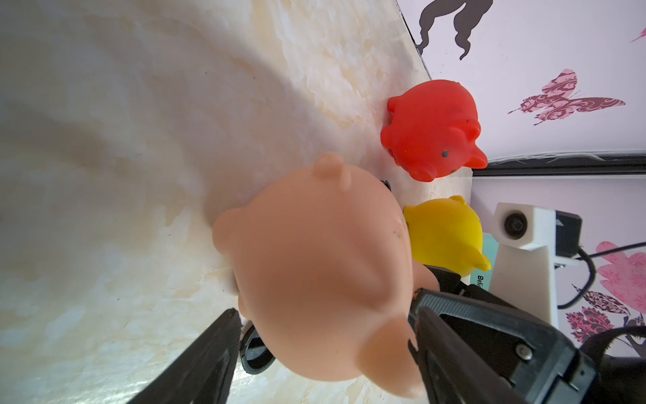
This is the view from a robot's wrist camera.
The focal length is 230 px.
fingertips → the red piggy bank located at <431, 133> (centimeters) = 22.8
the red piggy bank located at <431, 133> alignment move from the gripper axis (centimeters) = right: 11.9, up: 2.9
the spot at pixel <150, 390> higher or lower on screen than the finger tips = lower
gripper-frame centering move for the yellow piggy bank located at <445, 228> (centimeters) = right: 16.7, down: 9.5
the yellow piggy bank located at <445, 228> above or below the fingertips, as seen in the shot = above
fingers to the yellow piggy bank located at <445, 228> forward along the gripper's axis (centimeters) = 19.8
